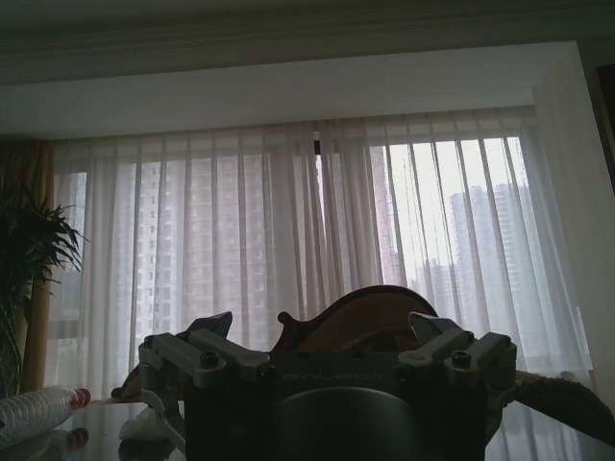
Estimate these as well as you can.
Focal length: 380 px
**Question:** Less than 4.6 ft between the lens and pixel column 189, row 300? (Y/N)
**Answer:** N.

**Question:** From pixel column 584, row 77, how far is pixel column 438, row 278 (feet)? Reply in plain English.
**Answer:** 5 ft

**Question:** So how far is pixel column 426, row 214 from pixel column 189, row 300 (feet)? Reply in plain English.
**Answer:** It comes to 6 ft.

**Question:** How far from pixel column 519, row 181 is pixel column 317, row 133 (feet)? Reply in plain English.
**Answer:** 5 ft or so.

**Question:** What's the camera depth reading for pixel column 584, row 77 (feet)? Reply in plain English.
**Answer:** Its depth is about 6 ft.

